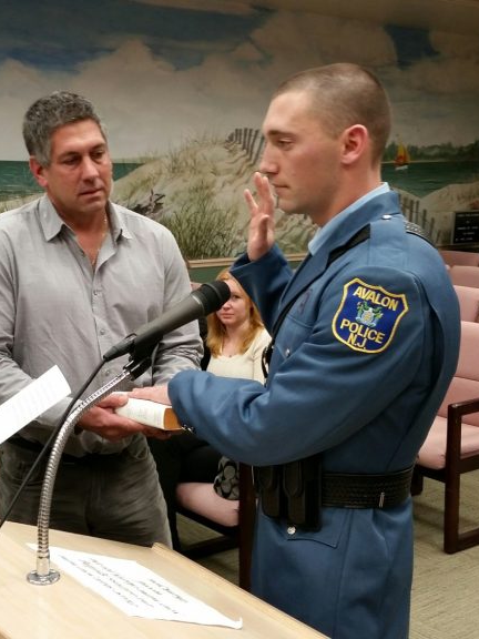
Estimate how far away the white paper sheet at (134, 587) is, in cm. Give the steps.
Endpoints: (49, 547), (241, 627)
Physical span ≈ 28.6 cm
Span in pixels = √((241 - 49)² + (627 - 547)²) = 208 px
Focal length ≈ 820 px
Distance from the camera = focal length · physical span / span in pixels = 820 · 28.6 / 208 = 112.8 cm
